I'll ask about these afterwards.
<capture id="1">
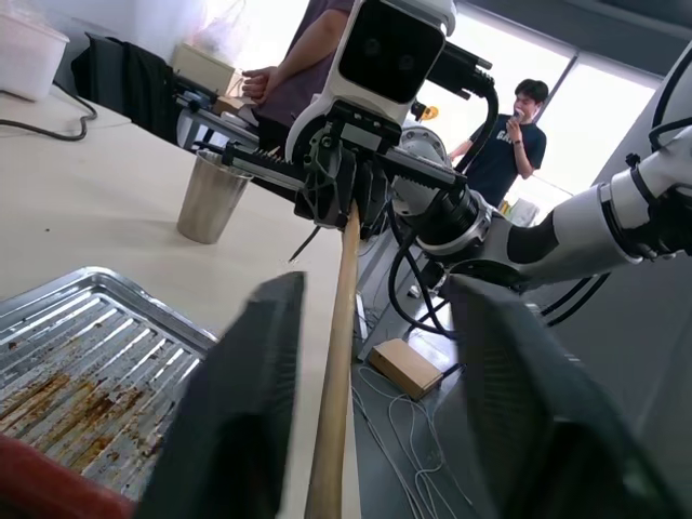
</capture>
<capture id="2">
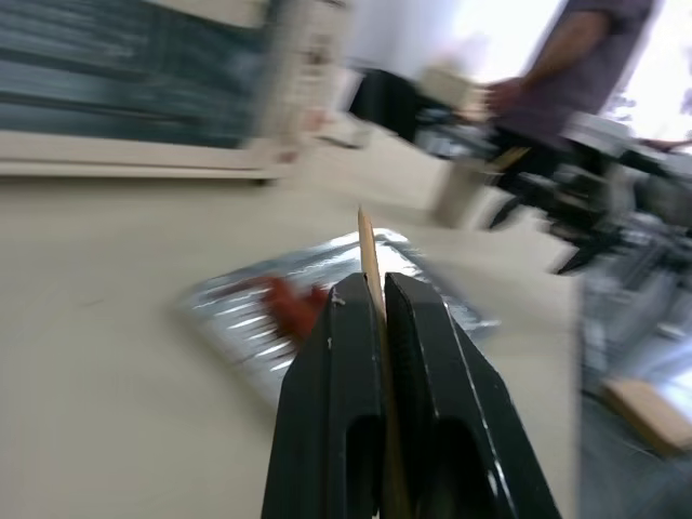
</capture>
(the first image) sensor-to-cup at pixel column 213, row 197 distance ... 452mm
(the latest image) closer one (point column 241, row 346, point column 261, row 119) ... point column 241, row 346
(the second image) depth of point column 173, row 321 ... 237mm
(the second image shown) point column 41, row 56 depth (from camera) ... 263mm
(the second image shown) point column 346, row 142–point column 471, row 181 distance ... 252mm
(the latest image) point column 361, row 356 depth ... 66mm
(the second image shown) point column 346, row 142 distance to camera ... 687mm
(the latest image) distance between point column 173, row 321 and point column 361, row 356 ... 196mm
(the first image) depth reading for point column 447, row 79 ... 218mm
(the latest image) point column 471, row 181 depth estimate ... 507mm
